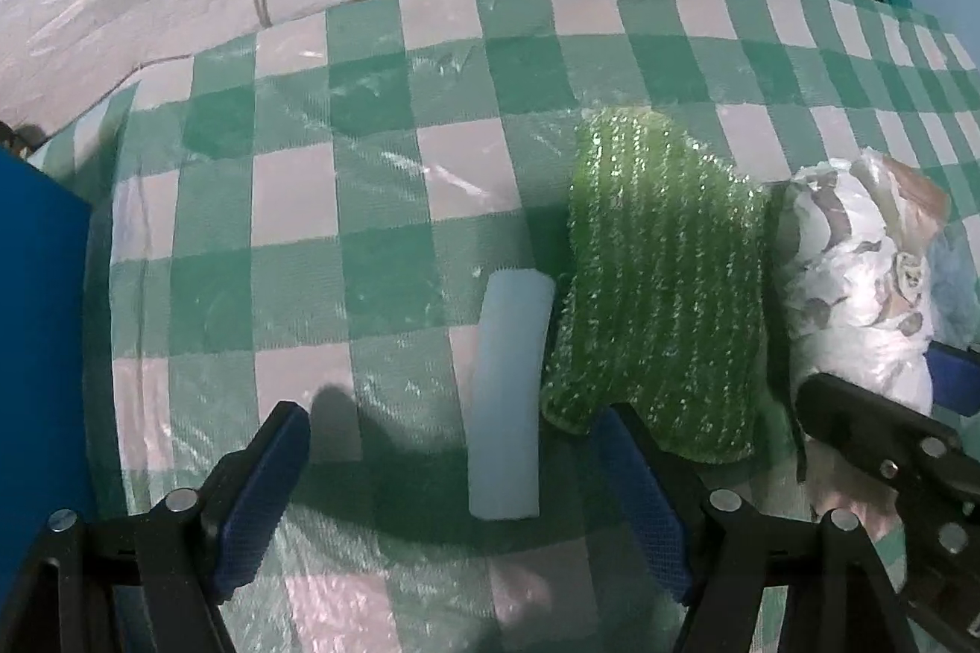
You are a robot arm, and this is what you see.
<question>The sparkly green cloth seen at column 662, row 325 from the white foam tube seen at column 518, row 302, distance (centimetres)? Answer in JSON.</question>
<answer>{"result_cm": 4.4}</answer>
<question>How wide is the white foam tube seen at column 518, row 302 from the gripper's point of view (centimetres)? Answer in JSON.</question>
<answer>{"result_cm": 1.8}</answer>
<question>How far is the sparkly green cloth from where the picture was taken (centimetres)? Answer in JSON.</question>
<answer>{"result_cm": 12.3}</answer>
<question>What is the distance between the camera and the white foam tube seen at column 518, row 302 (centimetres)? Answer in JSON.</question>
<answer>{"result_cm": 12.4}</answer>
